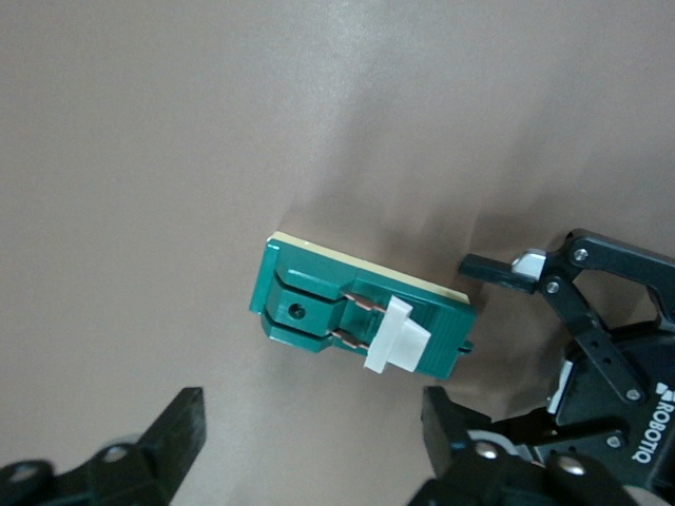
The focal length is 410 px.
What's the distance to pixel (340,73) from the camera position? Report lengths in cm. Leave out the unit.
21.2
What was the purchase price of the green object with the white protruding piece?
The photo cannot show its price.
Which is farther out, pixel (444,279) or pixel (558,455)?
pixel (444,279)
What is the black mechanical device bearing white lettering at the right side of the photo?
A Robotiq robotic gripper.
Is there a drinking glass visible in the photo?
No, there is not.
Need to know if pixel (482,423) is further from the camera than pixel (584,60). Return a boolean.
true
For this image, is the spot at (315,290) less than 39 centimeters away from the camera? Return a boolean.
true
